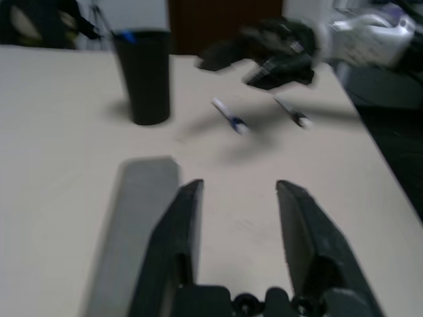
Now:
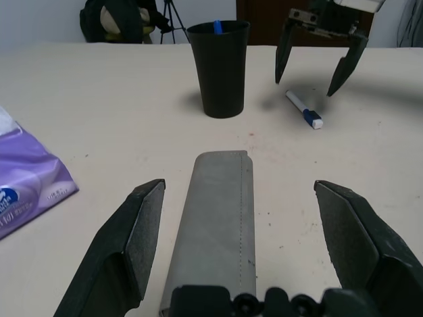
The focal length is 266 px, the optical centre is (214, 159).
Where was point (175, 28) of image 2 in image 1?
[102, 35]
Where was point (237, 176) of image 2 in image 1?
[163, 180]
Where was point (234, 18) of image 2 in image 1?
[164, 27]
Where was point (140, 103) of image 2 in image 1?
[61, 112]
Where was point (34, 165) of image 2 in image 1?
out of view
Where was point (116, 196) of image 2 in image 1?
[33, 212]
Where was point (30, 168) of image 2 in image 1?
out of view
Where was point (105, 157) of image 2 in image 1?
[19, 171]
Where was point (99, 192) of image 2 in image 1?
[12, 210]
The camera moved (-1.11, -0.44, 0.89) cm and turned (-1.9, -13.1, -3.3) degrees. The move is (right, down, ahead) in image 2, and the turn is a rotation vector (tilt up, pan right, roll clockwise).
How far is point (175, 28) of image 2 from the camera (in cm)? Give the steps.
Same point in image 1: (102, 35)
Lens distortion: small
With the camera's turn undone = (102, 35) rotated by (1.9, 13.1, 3.3) degrees = (174, 28)
Disparity in x = 174 - 175 = -1 px, too small to triangulate
Estimated depth: about 231.8 cm
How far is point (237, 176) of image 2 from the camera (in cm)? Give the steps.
Same point in image 1: (163, 180)
Lens distortion: small
With the camera's turn undone = (163, 180) rotated by (1.9, 13.1, 3.3) degrees = (224, 170)
Disparity in x = 224 - 237 = -13 px
Pixels from centre = 224 - 214 = 10 px
Depth = (focal length * move right - pixels from centre * move ahead) / disparity = (266 * (-1.11) - 10 * 0.89) / (-13) = (-295.26 - 8.9) / (-13) = -304.16 / (-13) = 23.4 cm
